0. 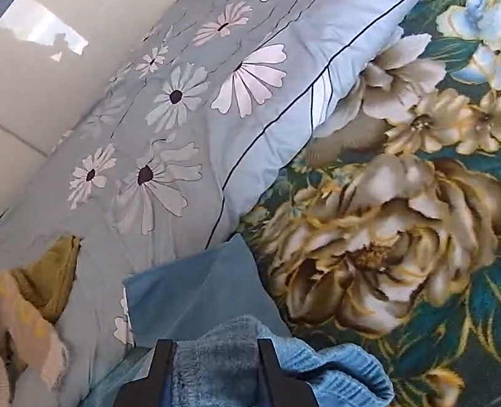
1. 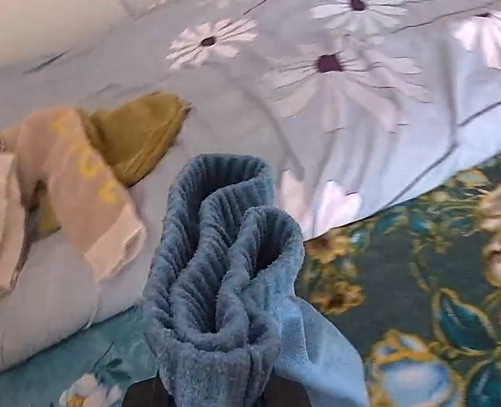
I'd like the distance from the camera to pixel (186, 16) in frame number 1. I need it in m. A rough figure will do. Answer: Pixel (186, 16) in frame number 1 appears at a camera distance of 0.82 m.
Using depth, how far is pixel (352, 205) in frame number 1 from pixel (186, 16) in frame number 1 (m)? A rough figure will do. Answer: The straight-line distance between pixel (352, 205) in frame number 1 and pixel (186, 16) in frame number 1 is 0.71 m.
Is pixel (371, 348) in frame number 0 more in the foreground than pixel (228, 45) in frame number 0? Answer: Yes.
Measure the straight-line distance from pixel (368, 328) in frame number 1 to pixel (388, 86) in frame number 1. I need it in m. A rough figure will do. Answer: The Euclidean distance from pixel (368, 328) in frame number 1 to pixel (388, 86) in frame number 1 measures 0.22 m.
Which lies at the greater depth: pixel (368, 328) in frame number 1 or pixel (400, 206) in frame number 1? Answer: Comparing how far pixel (368, 328) in frame number 1 and pixel (400, 206) in frame number 1 are from the camera, the farther is pixel (400, 206) in frame number 1.
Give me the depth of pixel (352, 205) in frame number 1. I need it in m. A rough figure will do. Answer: The z-distance from the camera to pixel (352, 205) in frame number 1 is 0.32 m.
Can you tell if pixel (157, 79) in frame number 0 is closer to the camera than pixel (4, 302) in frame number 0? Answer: No.
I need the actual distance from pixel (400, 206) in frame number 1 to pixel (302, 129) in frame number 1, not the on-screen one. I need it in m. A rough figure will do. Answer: The distance separating pixel (400, 206) in frame number 1 and pixel (302, 129) in frame number 1 is roughly 0.11 m.
